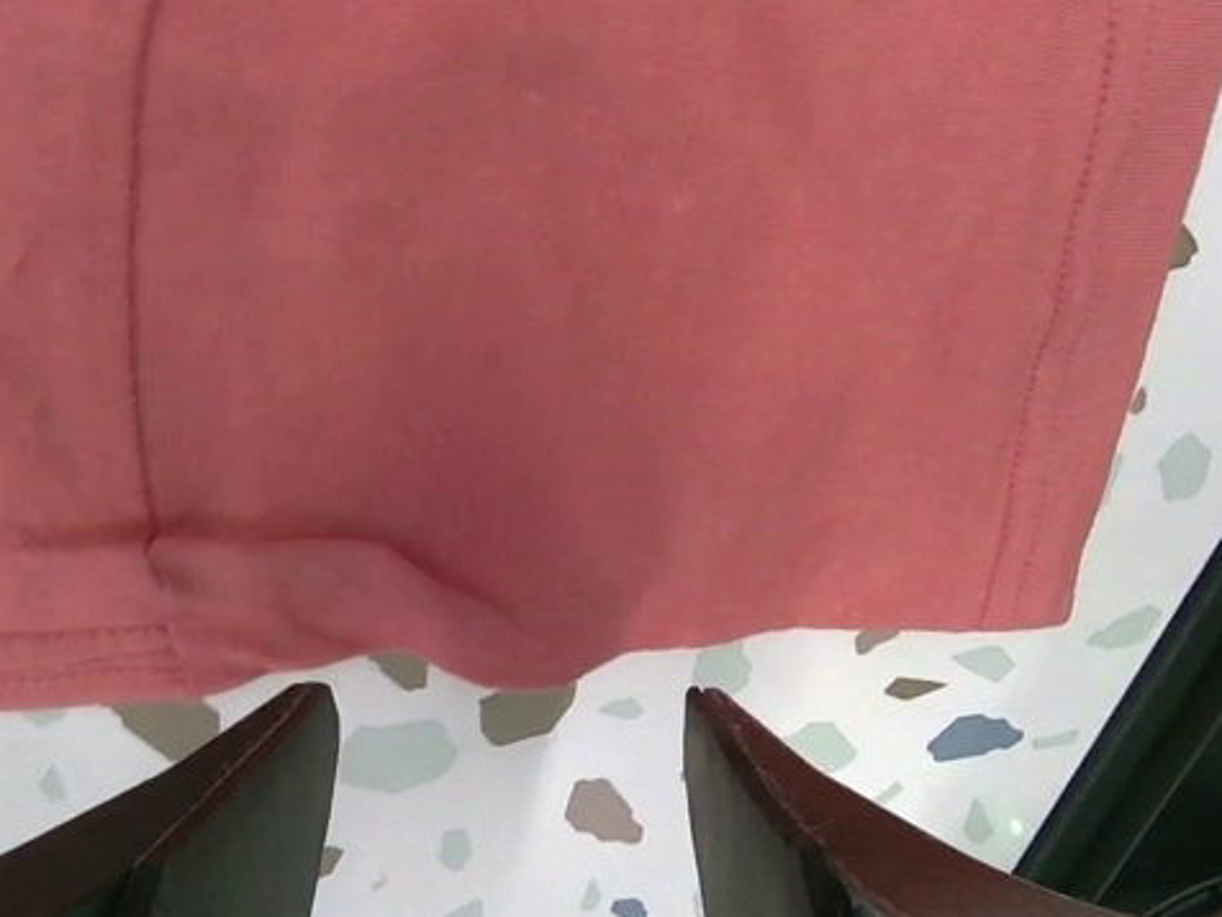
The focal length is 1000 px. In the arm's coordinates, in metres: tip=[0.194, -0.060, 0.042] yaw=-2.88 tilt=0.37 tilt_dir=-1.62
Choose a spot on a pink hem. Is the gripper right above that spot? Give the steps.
Pink hem: at (496, 648)
Going straight down, the gripper lands at: (492, 585)
Offset right in the picture ≈ 0.001 m
Offset up in the picture ≈ -0.014 m
Picture right, in the arm's axes = (cos(yaw), sin(yaw)) = (cos(-2.88), sin(-2.88)) = (-0.966, -0.259)
Picture up, in the arm's axes = (-sin(yaw), cos(yaw)) = (0.259, -0.966)
Move = offset right × picture right + offset up × picture up = 0.001 × (-0.966, -0.259) + (-0.014) × (0.259, -0.966) = (-0.005, 0.013) m
New position = tip + move = (0.194, -0.060) + (-0.005, 0.013) = (0.189, -0.047) m
Distance to move = √((-0.005)² + 0.013²) = 0.014 m
Lined up (within 0.02 m)? 0.014 < 0.02, so yes
